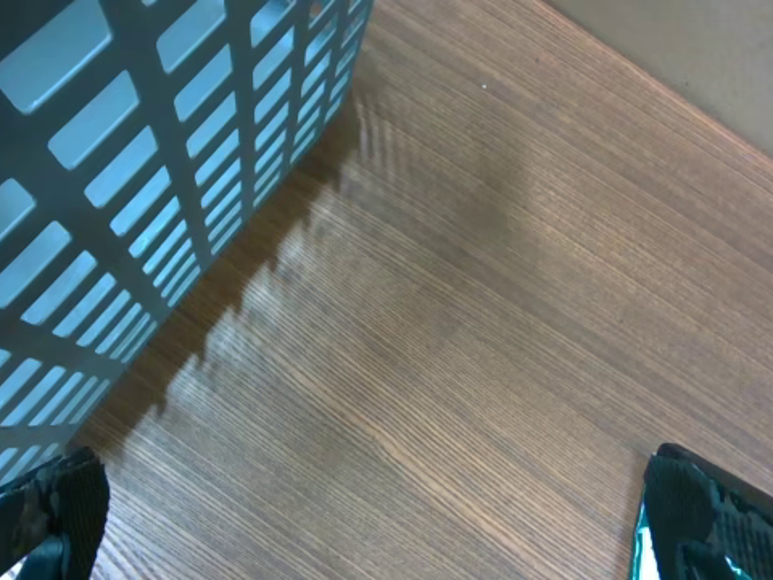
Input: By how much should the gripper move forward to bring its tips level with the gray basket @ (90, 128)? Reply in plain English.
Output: 5.9 cm or so.
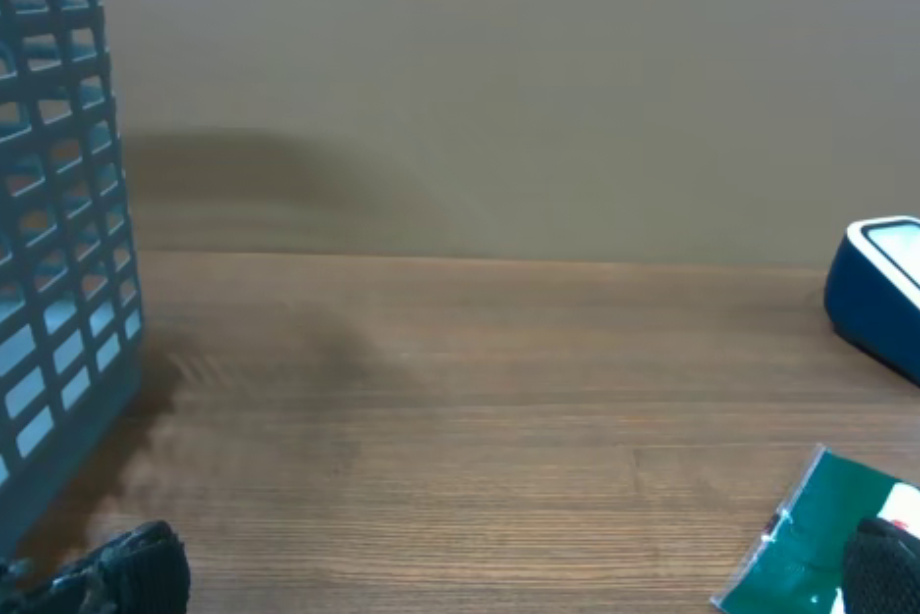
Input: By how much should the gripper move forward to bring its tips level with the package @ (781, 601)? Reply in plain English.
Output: 13.6 cm or so.
